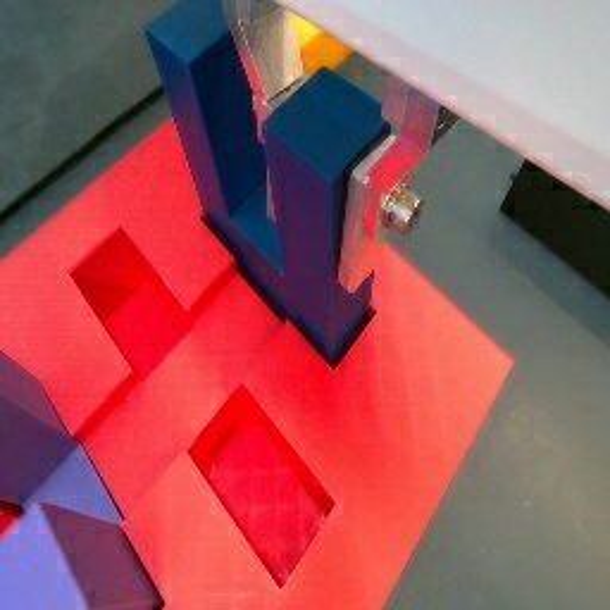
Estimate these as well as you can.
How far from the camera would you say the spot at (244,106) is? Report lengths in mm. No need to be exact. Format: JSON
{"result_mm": 163}
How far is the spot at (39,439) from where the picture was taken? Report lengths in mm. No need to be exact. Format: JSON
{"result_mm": 156}
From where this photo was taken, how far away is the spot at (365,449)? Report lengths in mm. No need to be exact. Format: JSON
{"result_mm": 168}
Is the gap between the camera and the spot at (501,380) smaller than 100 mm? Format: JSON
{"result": false}
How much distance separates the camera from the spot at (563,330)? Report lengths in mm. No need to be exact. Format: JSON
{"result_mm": 247}
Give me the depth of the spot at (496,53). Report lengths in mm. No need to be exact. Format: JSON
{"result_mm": 62}
